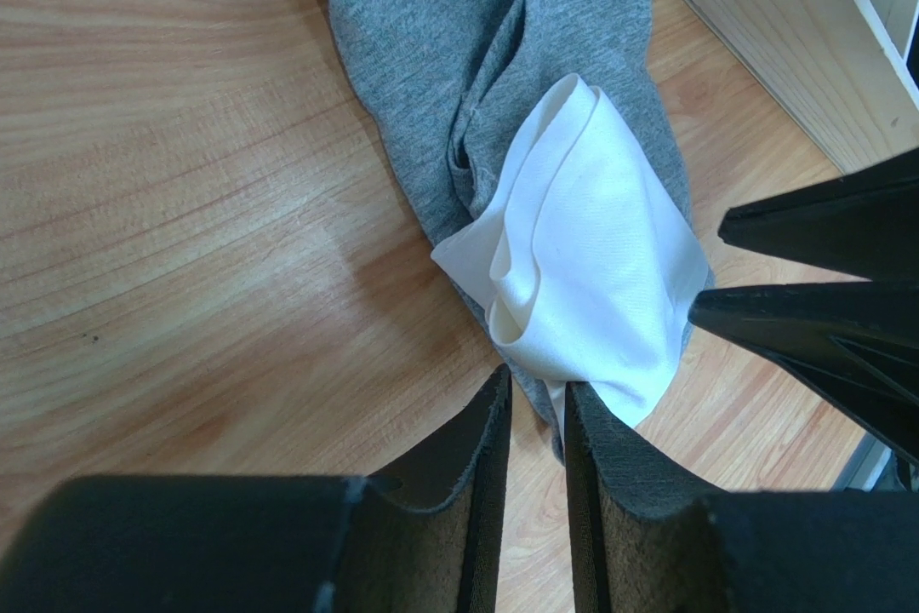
gripper lateral delta to the grey cloth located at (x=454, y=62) - left: 0.020 metres
